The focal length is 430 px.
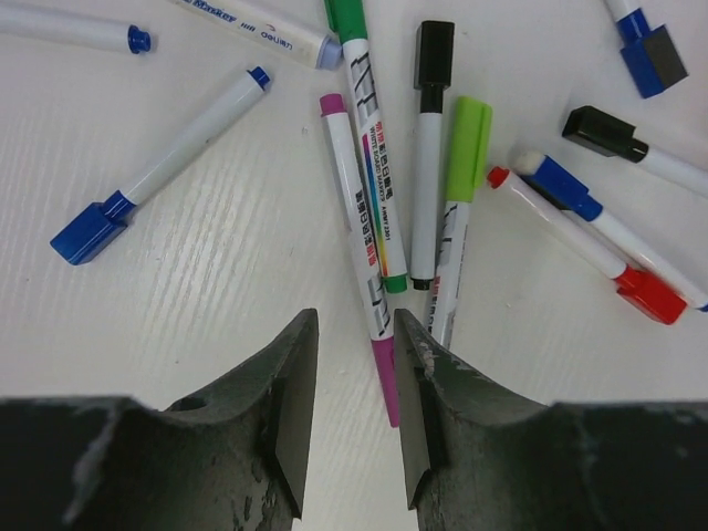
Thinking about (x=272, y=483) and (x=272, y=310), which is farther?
(x=272, y=310)

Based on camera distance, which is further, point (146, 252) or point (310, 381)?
point (146, 252)

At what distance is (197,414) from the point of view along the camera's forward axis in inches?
2.63

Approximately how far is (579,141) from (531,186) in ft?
0.087

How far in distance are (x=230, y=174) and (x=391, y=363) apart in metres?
0.101

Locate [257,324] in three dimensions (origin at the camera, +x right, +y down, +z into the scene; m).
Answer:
(-0.044, 0.025, 0.182)

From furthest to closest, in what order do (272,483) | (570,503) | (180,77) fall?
(180,77), (272,483), (570,503)

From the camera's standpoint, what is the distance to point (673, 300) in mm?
184

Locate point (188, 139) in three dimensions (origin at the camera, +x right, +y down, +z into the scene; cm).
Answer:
(-6.5, -4.7, 16.2)

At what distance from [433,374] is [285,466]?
3.5 centimetres

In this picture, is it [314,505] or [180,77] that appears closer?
[180,77]

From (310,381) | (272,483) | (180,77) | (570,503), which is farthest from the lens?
(180,77)

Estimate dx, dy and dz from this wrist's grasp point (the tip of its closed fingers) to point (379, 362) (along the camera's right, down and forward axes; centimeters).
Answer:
(1.0, 2.2, 3.2)

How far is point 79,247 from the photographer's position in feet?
0.528

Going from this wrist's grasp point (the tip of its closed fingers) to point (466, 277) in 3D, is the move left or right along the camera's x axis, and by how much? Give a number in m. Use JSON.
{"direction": "right", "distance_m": 0.048}

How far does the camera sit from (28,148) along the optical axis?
0.164m

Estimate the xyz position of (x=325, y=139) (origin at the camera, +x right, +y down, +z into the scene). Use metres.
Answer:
(-0.014, -0.049, 0.170)

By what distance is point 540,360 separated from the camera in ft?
0.637

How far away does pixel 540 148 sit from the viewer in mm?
180

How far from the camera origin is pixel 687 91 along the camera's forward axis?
18.2cm

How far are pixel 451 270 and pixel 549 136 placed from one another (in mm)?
70

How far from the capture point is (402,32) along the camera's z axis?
169 millimetres

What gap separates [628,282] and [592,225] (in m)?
0.030

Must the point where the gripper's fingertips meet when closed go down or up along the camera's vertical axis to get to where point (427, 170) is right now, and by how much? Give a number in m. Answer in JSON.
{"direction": "up", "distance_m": 0.056}

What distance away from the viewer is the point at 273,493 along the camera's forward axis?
0.075 metres

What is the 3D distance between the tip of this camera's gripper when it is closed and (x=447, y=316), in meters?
0.049

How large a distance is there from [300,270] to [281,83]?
0.245 ft
